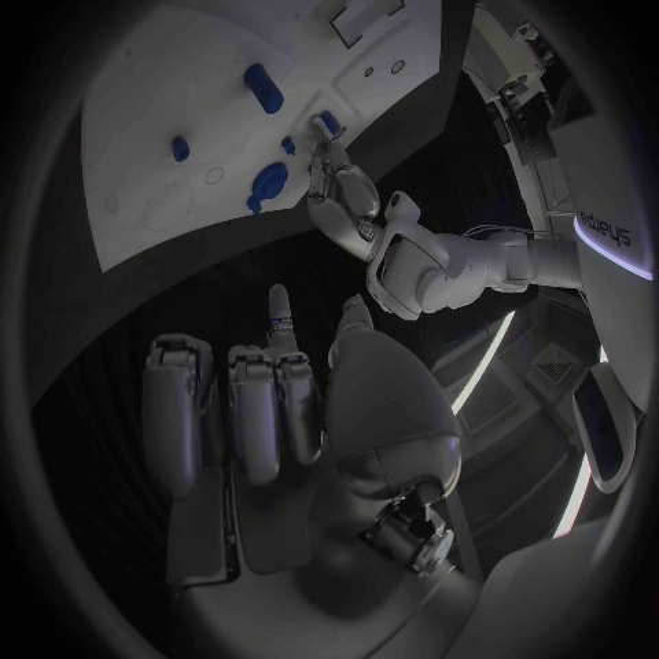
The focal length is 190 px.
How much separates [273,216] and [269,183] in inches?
6.36

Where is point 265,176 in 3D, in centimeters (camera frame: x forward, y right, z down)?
(22.4, -8.6, -17.7)

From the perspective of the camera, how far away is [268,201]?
12.16 inches

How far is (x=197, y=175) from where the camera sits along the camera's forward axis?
14.5 cm

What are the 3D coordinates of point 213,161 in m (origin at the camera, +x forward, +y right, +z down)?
(0.134, -0.111, -0.133)

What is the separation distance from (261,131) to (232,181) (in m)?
0.071

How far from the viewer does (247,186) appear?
23.0 centimetres

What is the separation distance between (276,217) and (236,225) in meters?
0.126

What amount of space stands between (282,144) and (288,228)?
34.8 centimetres

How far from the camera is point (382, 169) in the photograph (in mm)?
544

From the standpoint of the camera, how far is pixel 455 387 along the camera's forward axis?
191.0 cm

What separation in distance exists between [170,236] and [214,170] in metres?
0.097

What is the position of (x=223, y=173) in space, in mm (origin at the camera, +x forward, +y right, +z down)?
(173, -124, -151)

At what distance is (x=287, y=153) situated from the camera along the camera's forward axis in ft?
0.661

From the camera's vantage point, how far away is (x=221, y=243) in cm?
32.3

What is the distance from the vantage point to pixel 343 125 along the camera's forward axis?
0.220 metres

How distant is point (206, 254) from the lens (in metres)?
0.310
